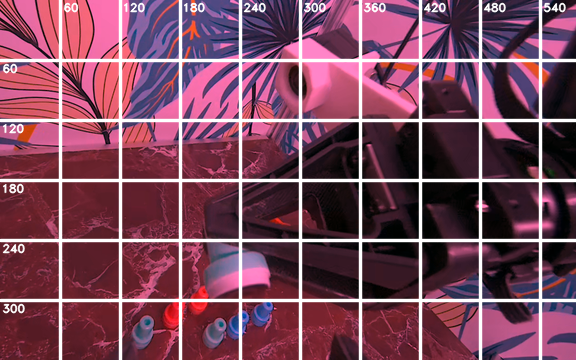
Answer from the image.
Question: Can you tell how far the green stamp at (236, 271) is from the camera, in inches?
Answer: 4.6 inches

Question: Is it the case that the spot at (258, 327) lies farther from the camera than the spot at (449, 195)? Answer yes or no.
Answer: yes

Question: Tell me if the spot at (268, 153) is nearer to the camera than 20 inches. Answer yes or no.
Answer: no

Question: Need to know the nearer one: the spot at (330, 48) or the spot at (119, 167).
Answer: the spot at (330, 48)

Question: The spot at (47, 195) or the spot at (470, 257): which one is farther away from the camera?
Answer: the spot at (47, 195)

